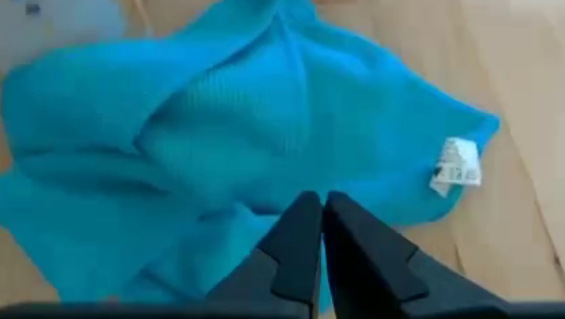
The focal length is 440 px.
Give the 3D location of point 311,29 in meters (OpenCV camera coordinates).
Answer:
(0.015, -0.067, 0.227)

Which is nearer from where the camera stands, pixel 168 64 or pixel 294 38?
pixel 168 64

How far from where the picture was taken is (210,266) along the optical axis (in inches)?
7.44

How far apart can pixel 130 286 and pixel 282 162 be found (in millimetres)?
85

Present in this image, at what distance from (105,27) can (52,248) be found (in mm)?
97

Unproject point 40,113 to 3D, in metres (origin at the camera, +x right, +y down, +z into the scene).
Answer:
(-0.100, -0.019, 0.185)

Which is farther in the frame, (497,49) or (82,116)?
(497,49)

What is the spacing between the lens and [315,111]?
0.703 feet

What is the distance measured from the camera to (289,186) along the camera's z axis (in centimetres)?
20.8

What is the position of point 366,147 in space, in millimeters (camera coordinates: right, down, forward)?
(40, -6, 213)

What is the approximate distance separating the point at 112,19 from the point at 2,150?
0.091 metres

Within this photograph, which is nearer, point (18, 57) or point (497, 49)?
point (18, 57)

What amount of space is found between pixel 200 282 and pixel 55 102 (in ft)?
0.309

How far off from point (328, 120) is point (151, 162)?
0.275 ft

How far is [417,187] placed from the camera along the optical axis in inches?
8.15

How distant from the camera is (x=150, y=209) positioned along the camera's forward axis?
0.648 ft

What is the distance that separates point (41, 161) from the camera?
0.637 ft

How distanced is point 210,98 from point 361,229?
0.117 meters

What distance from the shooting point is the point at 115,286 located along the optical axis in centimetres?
18.8

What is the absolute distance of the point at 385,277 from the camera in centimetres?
6.6

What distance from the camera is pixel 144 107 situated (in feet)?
0.577
